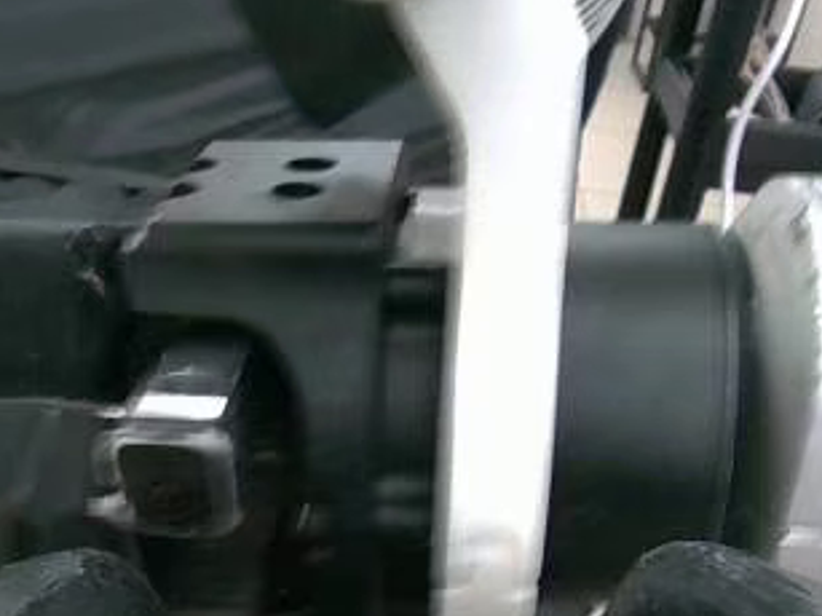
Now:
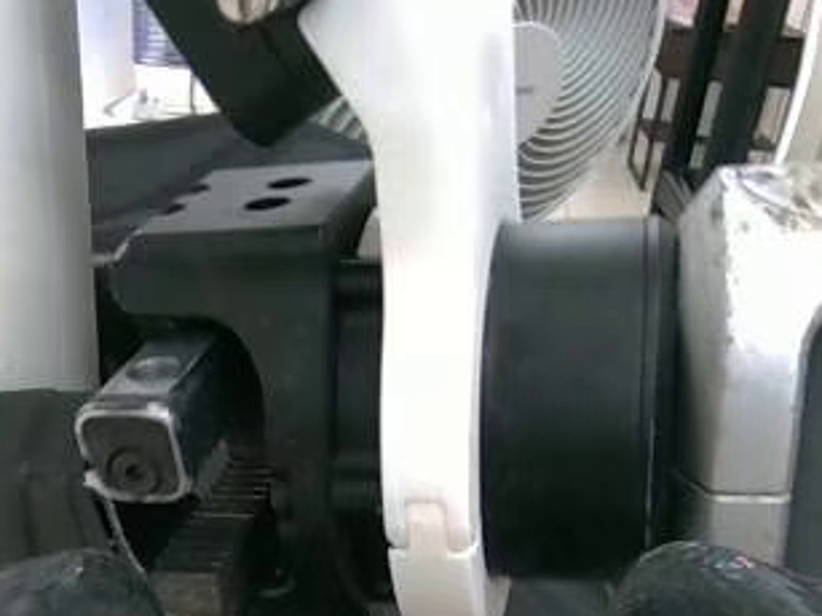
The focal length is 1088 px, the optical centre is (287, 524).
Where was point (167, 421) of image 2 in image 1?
moved
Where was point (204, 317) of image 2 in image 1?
moved
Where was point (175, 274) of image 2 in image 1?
moved
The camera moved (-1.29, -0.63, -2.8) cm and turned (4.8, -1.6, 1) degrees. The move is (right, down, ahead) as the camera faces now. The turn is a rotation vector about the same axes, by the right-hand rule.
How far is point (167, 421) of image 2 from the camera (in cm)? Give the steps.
Same point in image 1: it moved, so can't triangulate
Depth: about 11.2 cm
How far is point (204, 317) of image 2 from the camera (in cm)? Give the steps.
Same point in image 1: it moved, so can't triangulate
Depth: about 12.5 cm
